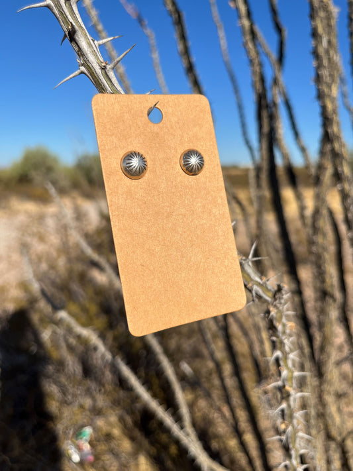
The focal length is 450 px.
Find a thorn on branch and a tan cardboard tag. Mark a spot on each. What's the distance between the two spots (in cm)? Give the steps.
Thorn on branch: pixel (70, 77), depth ≈ 17.3 cm
Tan cardboard tag: pixel (167, 211), depth ≈ 17.9 cm
Difference in the image plane ≈ 6.4 cm
Depth difference = 17.9 − 17.3 = 0.6 cm
Total distance = √(difference in the image plane² + depth difference²) = √(6.4² + 0.6²) = 6.4 cm
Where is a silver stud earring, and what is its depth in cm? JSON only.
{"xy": [134, 165], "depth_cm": 17.1}
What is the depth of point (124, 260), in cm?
17.1
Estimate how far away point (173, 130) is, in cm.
18.3
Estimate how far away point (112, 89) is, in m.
0.171
